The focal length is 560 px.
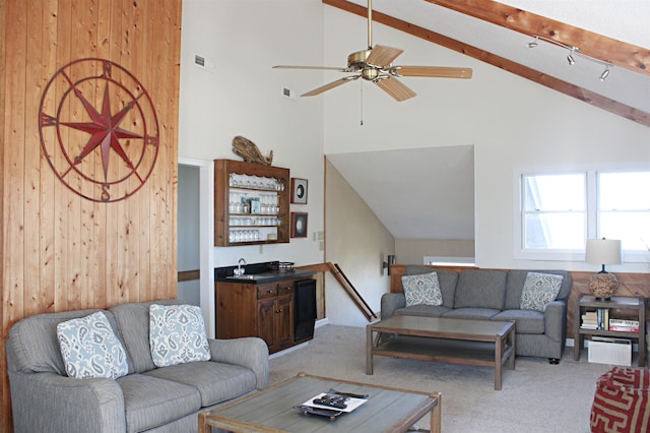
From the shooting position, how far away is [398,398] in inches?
134

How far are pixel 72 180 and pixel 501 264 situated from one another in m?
5.17

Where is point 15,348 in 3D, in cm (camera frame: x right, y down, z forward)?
(-191, 81, 348)

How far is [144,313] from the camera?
4.24m

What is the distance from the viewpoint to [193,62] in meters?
5.89

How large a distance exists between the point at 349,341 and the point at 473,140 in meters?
3.03

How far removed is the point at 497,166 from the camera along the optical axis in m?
7.18

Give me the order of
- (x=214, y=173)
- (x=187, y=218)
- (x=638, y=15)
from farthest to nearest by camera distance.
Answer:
(x=187, y=218) > (x=214, y=173) > (x=638, y=15)

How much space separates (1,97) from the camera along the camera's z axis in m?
3.59

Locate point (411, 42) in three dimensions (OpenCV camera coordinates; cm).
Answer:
(117, -234, 755)

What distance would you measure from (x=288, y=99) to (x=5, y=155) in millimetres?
4359

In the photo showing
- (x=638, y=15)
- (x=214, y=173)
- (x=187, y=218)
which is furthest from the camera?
(x=187, y=218)

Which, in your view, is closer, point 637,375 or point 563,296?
point 637,375

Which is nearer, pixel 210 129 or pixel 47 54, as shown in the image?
pixel 47 54

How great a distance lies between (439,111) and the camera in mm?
7539

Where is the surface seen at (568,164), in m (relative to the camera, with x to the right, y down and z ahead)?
(2.94, -0.63, 6.80)

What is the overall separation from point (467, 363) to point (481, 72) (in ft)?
12.8

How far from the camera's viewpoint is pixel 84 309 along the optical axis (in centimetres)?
405

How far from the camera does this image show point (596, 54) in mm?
4152

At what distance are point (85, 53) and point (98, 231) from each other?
130 centimetres

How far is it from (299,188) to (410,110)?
1876 mm

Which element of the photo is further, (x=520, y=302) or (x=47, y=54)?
(x=520, y=302)

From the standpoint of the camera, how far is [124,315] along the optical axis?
13.5ft
